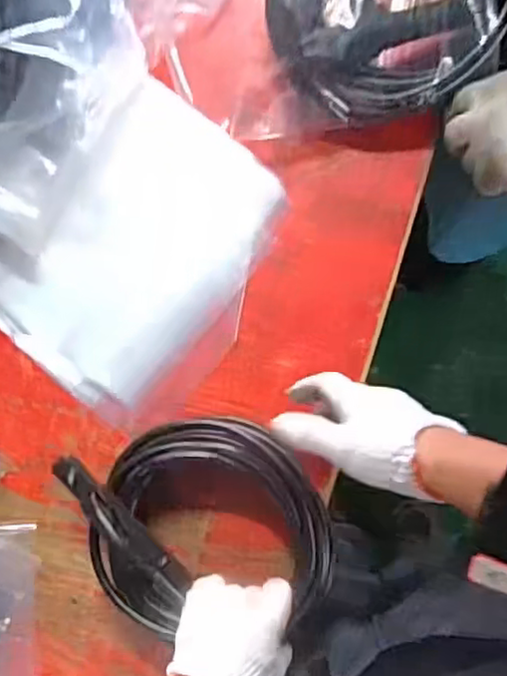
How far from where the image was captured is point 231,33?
70.6cm

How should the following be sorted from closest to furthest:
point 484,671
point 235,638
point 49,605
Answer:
1. point 484,671
2. point 235,638
3. point 49,605

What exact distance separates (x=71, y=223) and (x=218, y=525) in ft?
1.15

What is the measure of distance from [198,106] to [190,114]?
15 millimetres

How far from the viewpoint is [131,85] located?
66.1 centimetres

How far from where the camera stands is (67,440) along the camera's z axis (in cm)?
68.7

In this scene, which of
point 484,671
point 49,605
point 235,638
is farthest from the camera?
point 49,605

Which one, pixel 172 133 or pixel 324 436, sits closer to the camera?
pixel 324 436

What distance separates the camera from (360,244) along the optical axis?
701mm

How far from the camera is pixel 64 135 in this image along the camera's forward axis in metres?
0.67

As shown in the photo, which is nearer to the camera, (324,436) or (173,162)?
(324,436)

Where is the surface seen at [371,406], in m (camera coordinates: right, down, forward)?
(0.096, 0.060, 0.544)

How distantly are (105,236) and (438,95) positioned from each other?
34.5 cm

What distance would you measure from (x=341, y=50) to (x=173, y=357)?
1.045 feet

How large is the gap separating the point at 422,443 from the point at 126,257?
1.239 ft

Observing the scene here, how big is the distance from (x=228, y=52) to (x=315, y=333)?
282 mm

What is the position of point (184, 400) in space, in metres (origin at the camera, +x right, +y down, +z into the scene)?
(-0.074, 0.069, 0.690)

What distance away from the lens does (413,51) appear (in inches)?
27.82

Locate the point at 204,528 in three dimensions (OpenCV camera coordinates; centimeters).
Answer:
(-5.3, 20.7, 67.5)

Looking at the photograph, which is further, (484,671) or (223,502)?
(223,502)

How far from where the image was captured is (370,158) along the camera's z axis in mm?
700

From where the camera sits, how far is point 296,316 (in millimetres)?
696

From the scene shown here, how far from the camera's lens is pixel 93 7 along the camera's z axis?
2.021 feet
